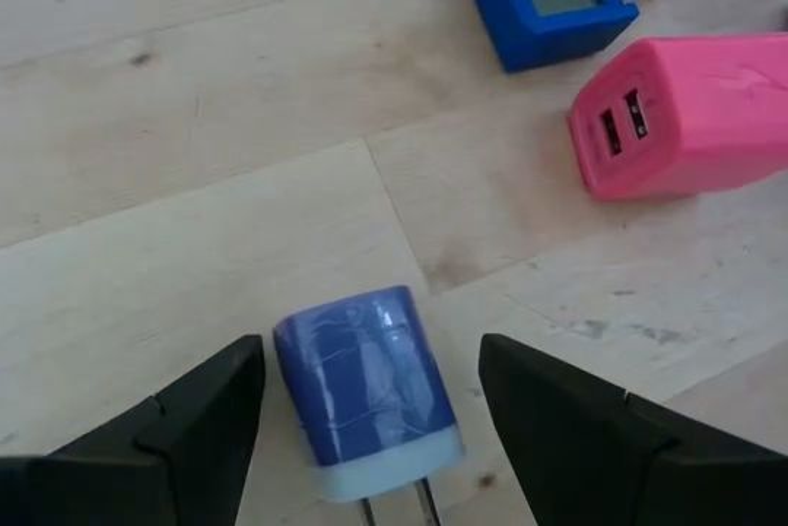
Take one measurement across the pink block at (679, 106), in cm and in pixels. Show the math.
Actual span ≈ 3.9 cm
Edge pixels: (676, 37), (684, 193)
Apparent span = √((684 − 676)² + (193 − 37)²) = 156 px
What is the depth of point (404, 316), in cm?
10.0
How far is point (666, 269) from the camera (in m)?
0.133
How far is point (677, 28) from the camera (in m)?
0.153
